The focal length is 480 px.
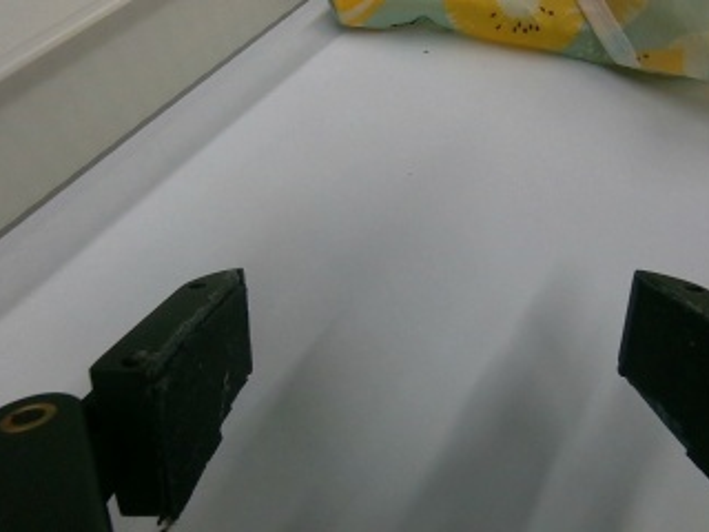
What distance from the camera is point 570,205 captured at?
141 mm

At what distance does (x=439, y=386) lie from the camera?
0.393ft

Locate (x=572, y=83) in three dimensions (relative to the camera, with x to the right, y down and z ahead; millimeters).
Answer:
(77, -64, 162)

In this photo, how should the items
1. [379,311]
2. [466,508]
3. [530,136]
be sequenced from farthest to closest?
[530,136] → [379,311] → [466,508]

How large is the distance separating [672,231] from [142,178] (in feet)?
0.523

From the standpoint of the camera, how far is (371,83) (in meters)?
0.163

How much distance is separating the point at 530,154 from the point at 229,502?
129mm

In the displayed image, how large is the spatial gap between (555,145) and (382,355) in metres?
0.089

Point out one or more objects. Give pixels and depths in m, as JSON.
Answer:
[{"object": "tray", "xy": [25, 142], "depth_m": 0.128}]

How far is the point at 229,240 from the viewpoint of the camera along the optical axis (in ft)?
0.456

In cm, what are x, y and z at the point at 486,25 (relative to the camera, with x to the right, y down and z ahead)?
(4.6, -8.3, 16.2)

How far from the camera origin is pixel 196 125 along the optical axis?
15.7 centimetres

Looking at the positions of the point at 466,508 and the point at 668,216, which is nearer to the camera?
the point at 466,508

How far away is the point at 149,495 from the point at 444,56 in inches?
6.19

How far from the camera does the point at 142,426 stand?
6.5 centimetres

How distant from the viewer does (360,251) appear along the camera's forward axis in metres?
0.137

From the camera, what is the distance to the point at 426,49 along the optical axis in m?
0.169

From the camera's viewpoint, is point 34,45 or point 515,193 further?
point 515,193
